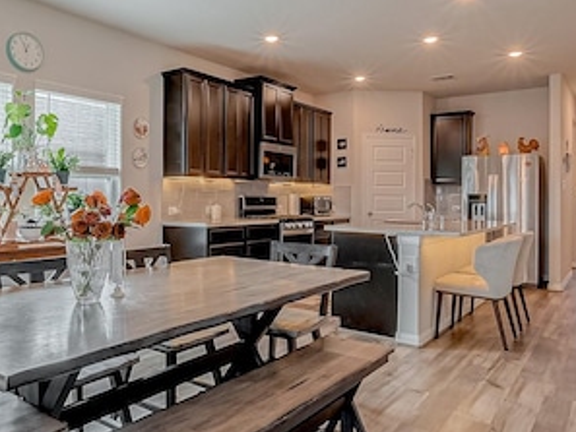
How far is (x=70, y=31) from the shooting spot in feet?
13.6

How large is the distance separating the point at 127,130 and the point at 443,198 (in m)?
5.60

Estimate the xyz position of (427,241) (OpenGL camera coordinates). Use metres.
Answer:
(1.10, -0.19, -4.28)

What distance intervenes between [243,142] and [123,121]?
169 centimetres

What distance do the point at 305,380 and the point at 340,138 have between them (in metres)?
6.09

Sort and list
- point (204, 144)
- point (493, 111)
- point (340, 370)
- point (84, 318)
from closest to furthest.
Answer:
point (84, 318)
point (340, 370)
point (204, 144)
point (493, 111)

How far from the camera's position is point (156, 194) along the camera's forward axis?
5104 mm

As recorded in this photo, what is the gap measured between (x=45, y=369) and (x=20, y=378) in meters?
0.07

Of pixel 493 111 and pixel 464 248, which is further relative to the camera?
pixel 493 111

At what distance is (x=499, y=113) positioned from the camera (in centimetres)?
806

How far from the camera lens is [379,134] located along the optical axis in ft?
25.7

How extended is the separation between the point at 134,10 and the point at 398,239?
2955 mm

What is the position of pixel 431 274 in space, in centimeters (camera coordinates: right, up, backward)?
(117, -48, -444)

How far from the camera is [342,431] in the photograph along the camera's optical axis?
2.51 metres

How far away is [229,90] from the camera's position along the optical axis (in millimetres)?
5745

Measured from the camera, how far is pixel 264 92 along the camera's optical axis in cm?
621

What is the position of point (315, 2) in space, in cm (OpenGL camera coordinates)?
(20, 180, -416)

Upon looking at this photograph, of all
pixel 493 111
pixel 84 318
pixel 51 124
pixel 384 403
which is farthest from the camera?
pixel 493 111

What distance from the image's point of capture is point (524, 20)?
15.4 feet

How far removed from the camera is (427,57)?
5.96 metres

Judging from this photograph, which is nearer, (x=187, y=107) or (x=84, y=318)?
(x=84, y=318)

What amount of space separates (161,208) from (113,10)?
2027 millimetres

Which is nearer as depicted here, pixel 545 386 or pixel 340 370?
pixel 340 370
